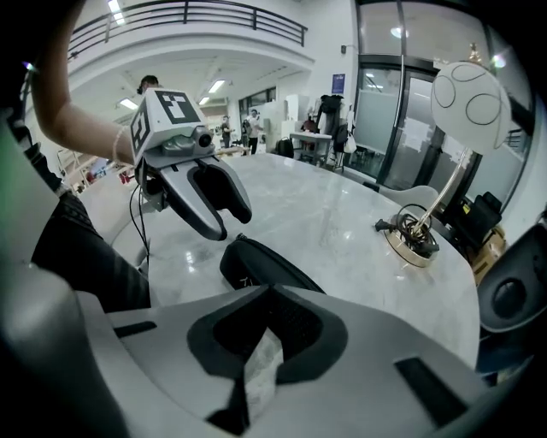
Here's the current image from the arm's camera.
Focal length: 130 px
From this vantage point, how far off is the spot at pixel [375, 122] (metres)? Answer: Around 1.77 m.
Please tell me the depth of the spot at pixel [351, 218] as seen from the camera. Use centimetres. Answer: Looks like 28 cm.
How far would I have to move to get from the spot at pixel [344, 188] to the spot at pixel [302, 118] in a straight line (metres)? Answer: Approximately 3.25 m.
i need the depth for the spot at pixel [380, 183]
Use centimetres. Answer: Maybe 223 cm.
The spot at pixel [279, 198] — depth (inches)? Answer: Depth: 14 in.
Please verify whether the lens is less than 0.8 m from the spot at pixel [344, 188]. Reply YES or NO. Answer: YES.
